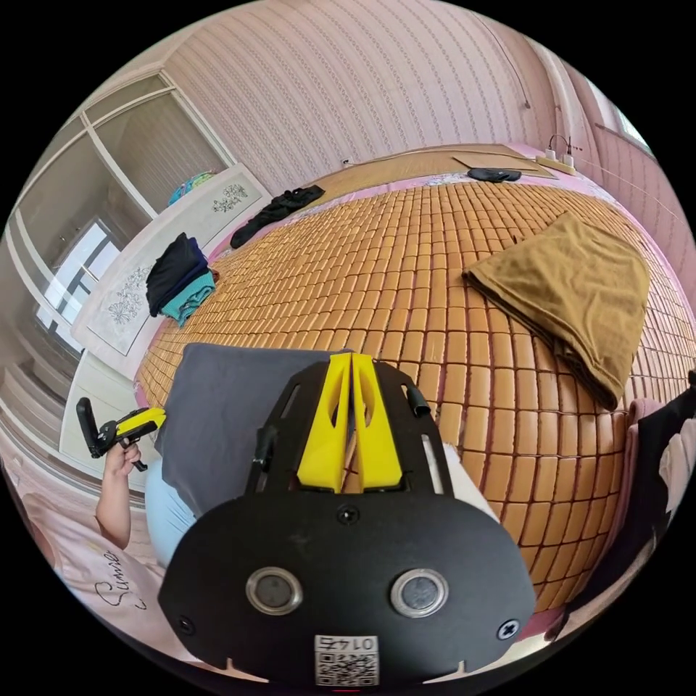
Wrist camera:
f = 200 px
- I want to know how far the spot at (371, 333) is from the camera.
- The depth is 234 mm.
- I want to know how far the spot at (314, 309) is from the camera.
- The depth is 309 mm.
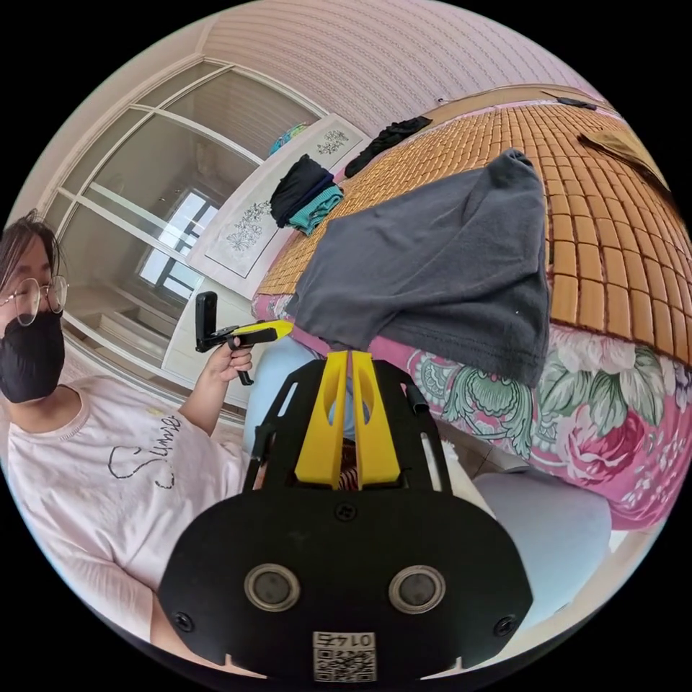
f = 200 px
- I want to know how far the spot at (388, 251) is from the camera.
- The depth is 248 mm.
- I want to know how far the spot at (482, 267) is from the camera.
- The depth is 135 mm.
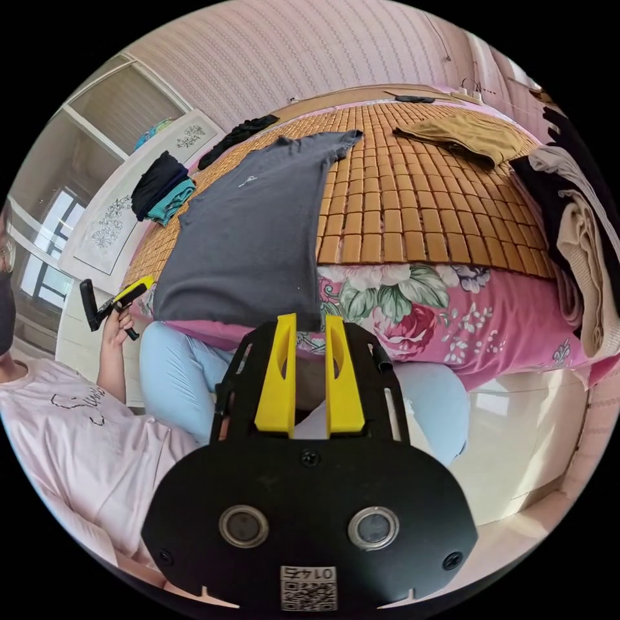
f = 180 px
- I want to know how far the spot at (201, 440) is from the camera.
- The depth is 288 mm.
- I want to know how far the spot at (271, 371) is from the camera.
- The depth is 77 mm.
